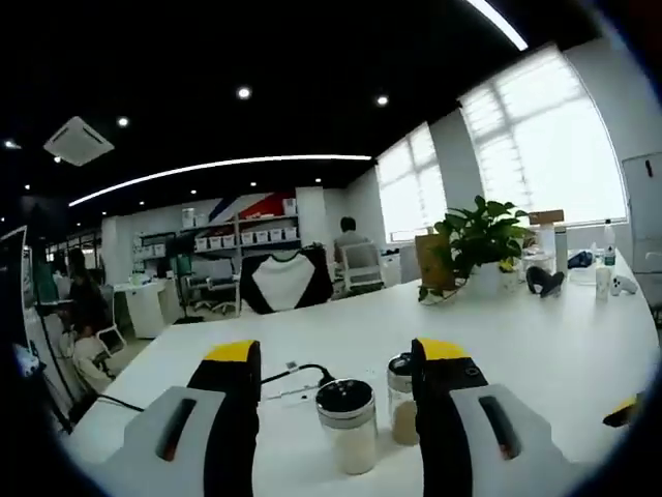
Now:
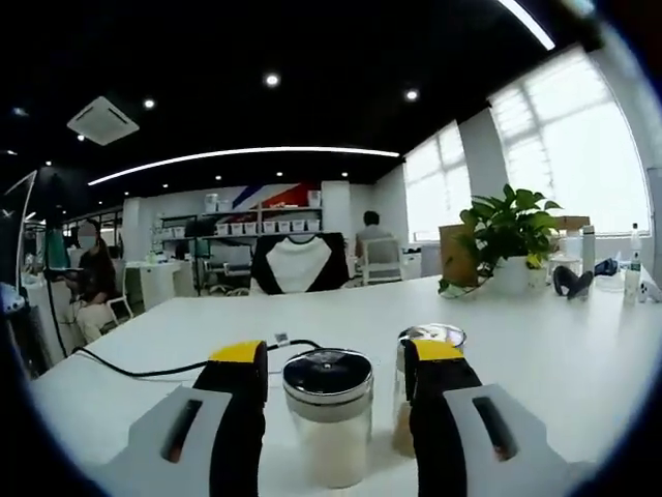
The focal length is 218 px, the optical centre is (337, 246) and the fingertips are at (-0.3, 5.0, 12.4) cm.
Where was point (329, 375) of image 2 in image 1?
[349, 400]
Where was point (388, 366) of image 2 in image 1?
[381, 375]
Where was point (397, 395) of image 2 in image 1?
[391, 399]
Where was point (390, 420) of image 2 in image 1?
[388, 420]
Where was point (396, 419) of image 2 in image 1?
[393, 418]
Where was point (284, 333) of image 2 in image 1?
[293, 361]
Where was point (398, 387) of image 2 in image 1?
[391, 394]
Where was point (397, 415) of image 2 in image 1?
[394, 415]
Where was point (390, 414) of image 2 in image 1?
[387, 415]
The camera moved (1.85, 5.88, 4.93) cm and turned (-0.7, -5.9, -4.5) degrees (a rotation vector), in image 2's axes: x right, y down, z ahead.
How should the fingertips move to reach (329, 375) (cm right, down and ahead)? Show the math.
Same point in image 1: (349, 400)
Lens distortion: large, but it has little effect on this depth
With the camera's turn undone = (349, 400) rotated by (0.7, 5.9, 4.5) degrees = (359, 399)
Disparity in x = 359 - 329 = 30 px
Pixels from centre = 359 - 337 = 22 px
Depth = (focal length · move right - pixels from centre · move ahead) / disparity = (218 · 1.85 - 22 · 4.93) / 30 = (403.3 - 108.46) / 30 = 294.84 / 30 = 9.8 cm
Right of the camera ≈ -0.4 cm
Down from the camera ≈ 6.7 cm
Offset = (right, down, depth) - fingertips = (-0.4, 6.7, 9.8) - (-0.3, 5.0, 12.4) = (-0.1, 1.7, -2.6) cm
Is that point where the fingertips would close? maybe
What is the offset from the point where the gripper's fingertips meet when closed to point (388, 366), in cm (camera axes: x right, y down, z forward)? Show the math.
Same point in image 1: (381, 375)
Lens distortion: too large to triangulate
Depth by eye ≈ 29.8 cm
Right of the camera ≈ 7.9 cm
Down from the camera ≈ 18.7 cm
Offset = (right, down, depth) - fingertips = (7.9, 18.7, 29.8) - (-0.3, 5.0, 12.4) = (8.2, 13.7, 17.4) cm
Is that point where the fingertips would close? no
